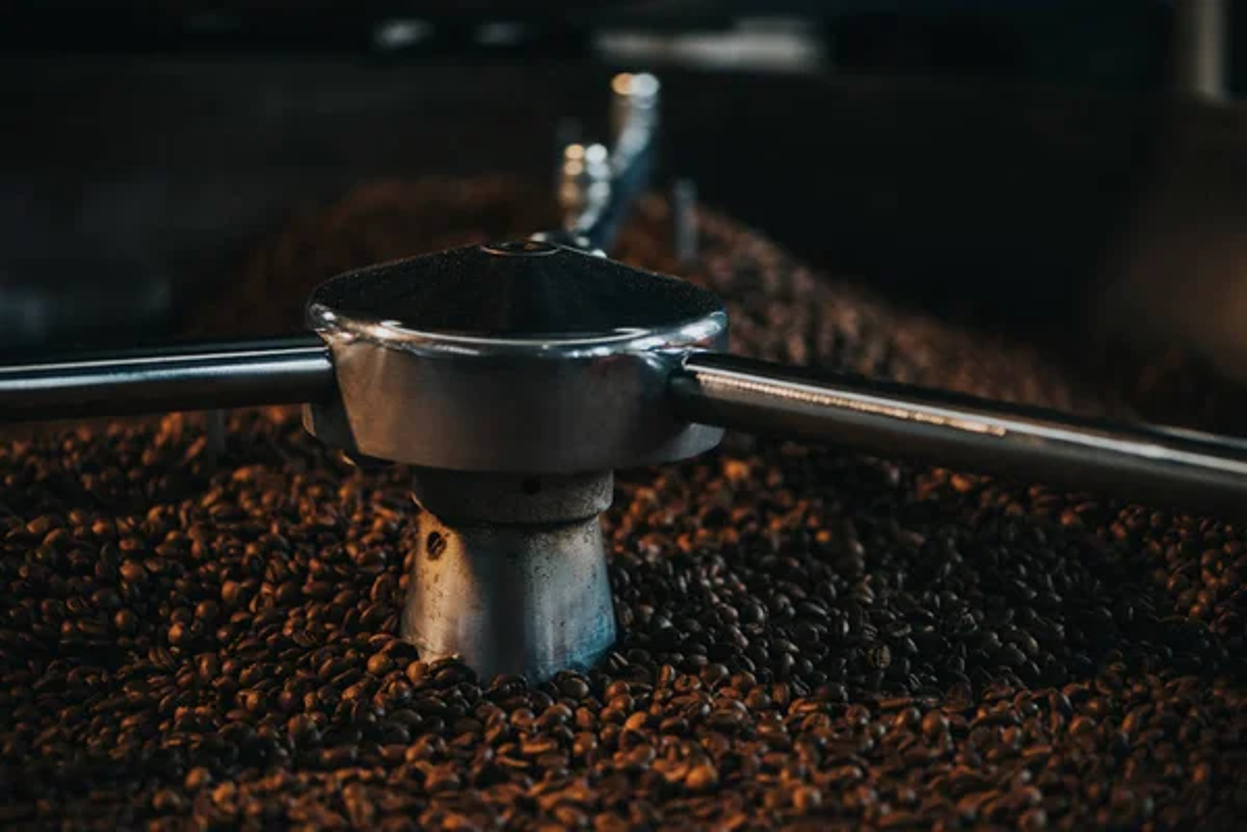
- Estimate the camera's range to the central metal hub. Round it.
- 0.78 m
- The point at 1112,568 to the central metal hub near 510,429, how far? Round it.
- 0.27 m
- Which of the point at 1112,568 and the point at 1243,454 is at the greater distance from the camera?
- The point at 1112,568
- Need the closer of the point at 790,466 and the point at 23,679 to the camera.
- The point at 23,679
- From the point at 1243,454, how far is the point at 23,679? Round it.
- 0.42 m
